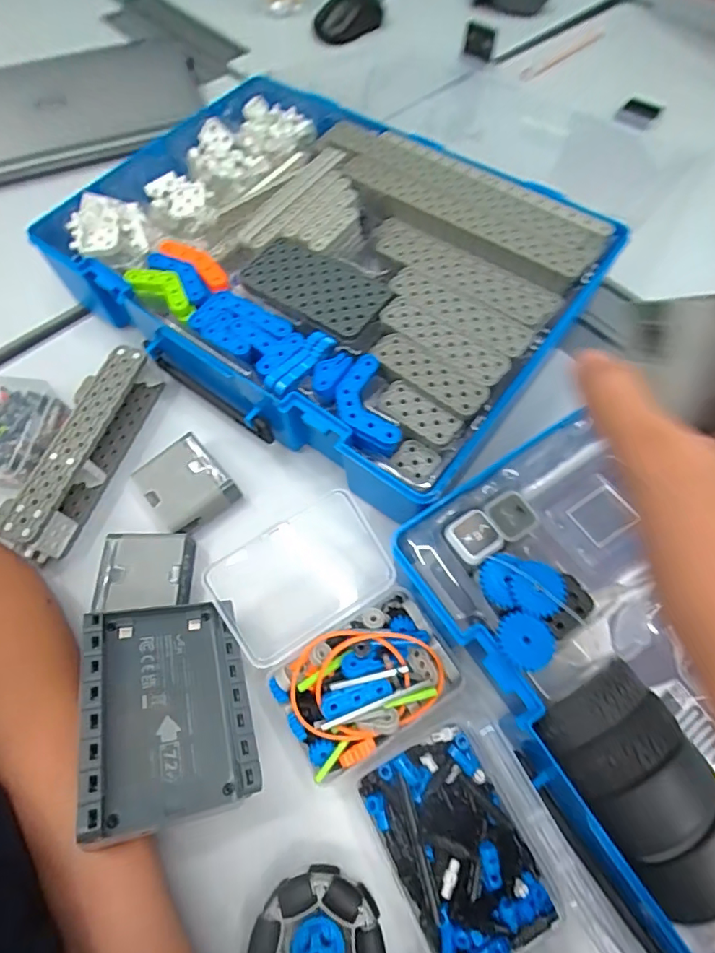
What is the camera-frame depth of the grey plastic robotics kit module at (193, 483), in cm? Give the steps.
Edges: (151, 512), (218, 463)
Real size across the line of sight ~ 5.6 cm
Apparent size = sqrt((218 - 151)**2 + (512 - 463)**2) = 83 px
Focal length ~ 500 px
Depth = focal length * real size / apparent size = 500 * 5.6 / 83 = 33.7 cm
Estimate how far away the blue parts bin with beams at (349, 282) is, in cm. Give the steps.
Edges: (60, 203), (459, 482)
Real size across the line of sight ~ 37.8 cm
Apparent size = sqrt((459 - 60)**2 + (482 - 203)**2) = 487 px
Depth = focal length * real size / apparent size = 500 * 37.8 / 487 = 38.8 cm
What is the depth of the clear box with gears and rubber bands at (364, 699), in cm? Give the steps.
Edges: (290, 731), (436, 637)
Real size across the line of sight ~ 9.6 cm
Apparent size = sqrt((436 - 290)**2 + (731 - 637)**2) = 174 px
Depth = focal length * real size / apparent size = 500 * 9.6 / 174 = 27.6 cm
